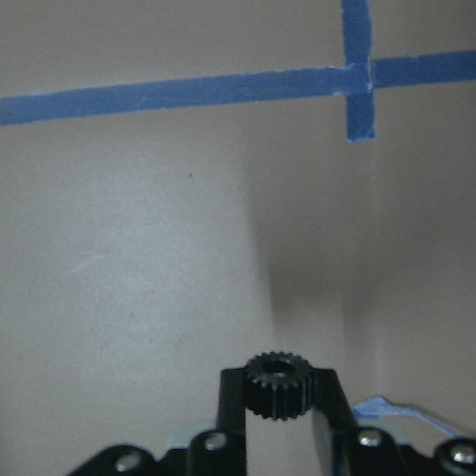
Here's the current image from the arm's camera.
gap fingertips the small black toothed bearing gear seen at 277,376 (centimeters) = 1.6
